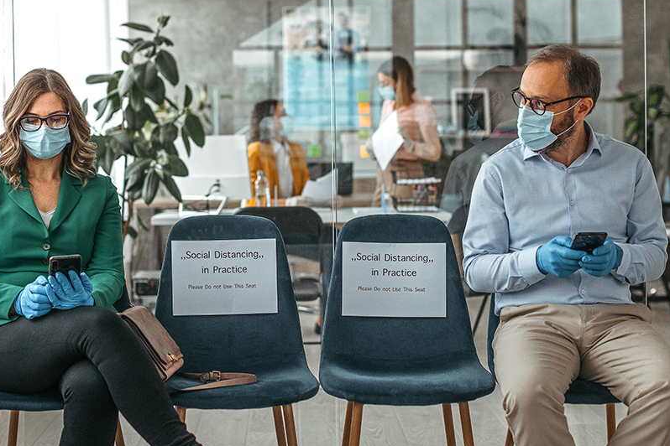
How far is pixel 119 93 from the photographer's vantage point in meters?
2.91

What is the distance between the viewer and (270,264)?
2.35 m

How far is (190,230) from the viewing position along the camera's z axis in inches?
92.8

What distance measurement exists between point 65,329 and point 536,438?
1.25 metres

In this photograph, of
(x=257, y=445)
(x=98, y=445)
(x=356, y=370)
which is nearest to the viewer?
(x=98, y=445)

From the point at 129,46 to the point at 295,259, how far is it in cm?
118

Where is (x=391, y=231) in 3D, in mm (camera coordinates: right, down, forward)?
(188, 29, 2356)

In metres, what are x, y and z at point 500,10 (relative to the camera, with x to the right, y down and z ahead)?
(0.72, -0.93, 3.08)

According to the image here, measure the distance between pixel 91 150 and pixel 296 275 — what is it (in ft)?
3.27

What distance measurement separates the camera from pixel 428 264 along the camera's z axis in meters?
2.35

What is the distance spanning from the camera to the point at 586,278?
211cm

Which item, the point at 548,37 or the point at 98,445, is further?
the point at 548,37

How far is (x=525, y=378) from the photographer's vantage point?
74.1 inches

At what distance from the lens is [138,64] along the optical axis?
116 inches

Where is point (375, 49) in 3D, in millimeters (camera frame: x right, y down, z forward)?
(183, -778, 3164)

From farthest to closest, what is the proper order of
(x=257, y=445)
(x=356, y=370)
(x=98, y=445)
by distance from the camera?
(x=257, y=445) > (x=356, y=370) > (x=98, y=445)

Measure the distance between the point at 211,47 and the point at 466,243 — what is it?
1.61 meters

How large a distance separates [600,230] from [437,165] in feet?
3.13

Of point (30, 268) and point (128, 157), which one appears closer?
point (30, 268)

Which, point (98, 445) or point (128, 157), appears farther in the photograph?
point (128, 157)

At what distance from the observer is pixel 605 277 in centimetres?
212

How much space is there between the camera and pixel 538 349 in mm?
1984

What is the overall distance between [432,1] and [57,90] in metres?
1.74
